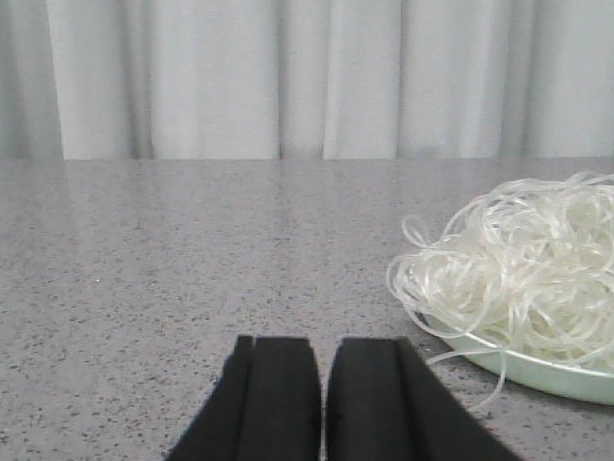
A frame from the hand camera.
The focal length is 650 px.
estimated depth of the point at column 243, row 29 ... 68 centimetres
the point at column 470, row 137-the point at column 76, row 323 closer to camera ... the point at column 76, row 323
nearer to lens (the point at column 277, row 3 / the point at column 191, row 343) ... the point at column 191, row 343
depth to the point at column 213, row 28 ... 68 centimetres
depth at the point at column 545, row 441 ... 26 centimetres
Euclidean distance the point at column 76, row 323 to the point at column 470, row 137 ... 50 centimetres
